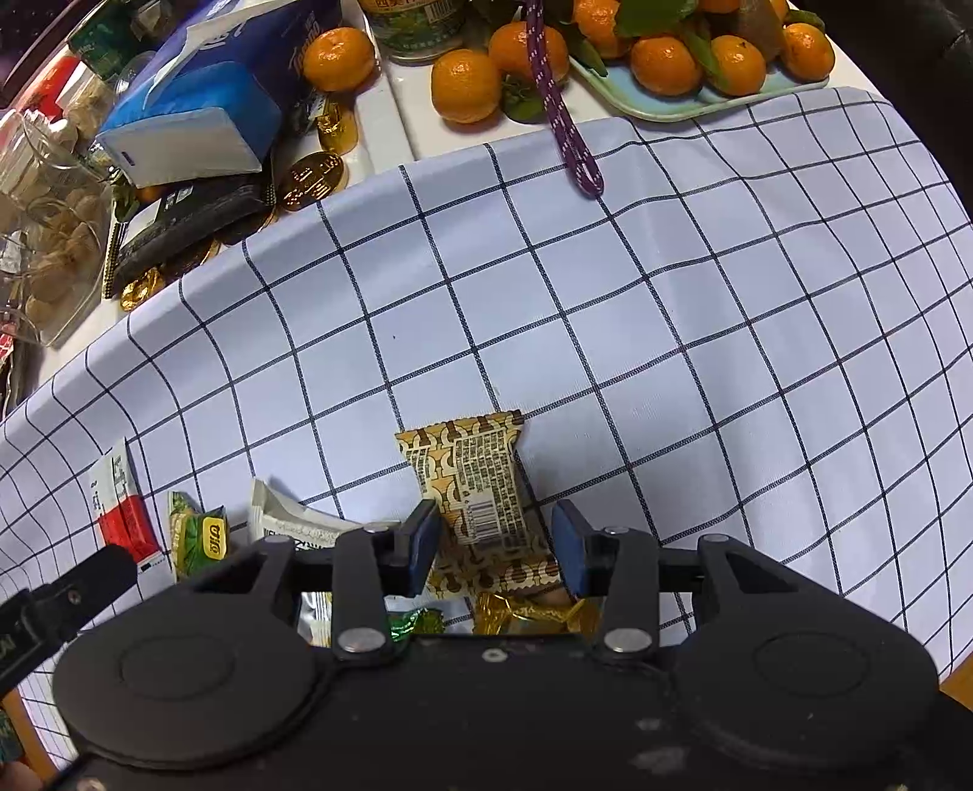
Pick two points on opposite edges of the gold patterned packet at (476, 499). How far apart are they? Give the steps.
Physical size ≈ 6.7 cm
Opposite edges: (459, 419), (496, 591)
Size in the image = √((496 - 459)² + (591 - 419)²) = 176 px
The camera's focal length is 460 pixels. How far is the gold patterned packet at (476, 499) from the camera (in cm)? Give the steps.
Distance = focal length · physical size / size in the image = 460 · 6.7 / 176 = 17.5 cm
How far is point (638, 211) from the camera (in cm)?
19.1
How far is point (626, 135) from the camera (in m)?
0.20
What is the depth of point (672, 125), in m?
0.20
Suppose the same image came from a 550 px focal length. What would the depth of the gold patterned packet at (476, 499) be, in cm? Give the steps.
Distance = focal length · physical size / size in the image = 550 · 6.7 / 176 = 20.9 cm
